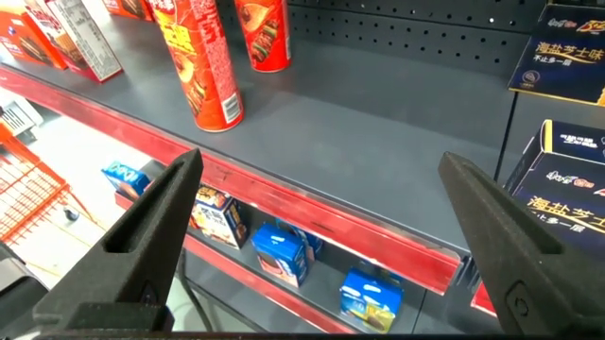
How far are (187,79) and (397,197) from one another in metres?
0.264

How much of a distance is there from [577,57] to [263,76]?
1.264ft

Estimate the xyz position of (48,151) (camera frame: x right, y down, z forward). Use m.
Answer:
(-1.483, -0.098, 1.778)

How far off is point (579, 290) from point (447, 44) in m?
0.432

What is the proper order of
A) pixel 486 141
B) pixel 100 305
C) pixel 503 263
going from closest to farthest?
1. pixel 100 305
2. pixel 503 263
3. pixel 486 141

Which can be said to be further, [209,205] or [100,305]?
[209,205]

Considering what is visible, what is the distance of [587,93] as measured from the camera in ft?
1.166

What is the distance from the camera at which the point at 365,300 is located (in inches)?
19.66

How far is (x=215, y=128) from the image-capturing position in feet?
1.269

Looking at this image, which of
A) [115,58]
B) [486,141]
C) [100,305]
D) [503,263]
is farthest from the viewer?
[115,58]

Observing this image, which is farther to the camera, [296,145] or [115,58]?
[115,58]

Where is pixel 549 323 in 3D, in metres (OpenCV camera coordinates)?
(0.056, 0.035, 0.069)

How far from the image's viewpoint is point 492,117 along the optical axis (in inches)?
14.27

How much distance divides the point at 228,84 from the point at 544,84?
37.9 centimetres

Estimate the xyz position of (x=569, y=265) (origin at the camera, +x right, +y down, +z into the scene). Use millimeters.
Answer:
(63, 23, 71)

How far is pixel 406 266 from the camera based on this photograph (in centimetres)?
28.2

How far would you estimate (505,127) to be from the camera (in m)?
0.349

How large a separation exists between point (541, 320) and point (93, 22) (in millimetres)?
604

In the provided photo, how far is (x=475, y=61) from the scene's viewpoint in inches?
16.60

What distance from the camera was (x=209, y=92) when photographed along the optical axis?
349mm

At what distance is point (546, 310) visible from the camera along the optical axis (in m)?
0.069

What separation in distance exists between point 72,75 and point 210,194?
1.050ft

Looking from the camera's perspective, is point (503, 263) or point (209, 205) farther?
point (209, 205)
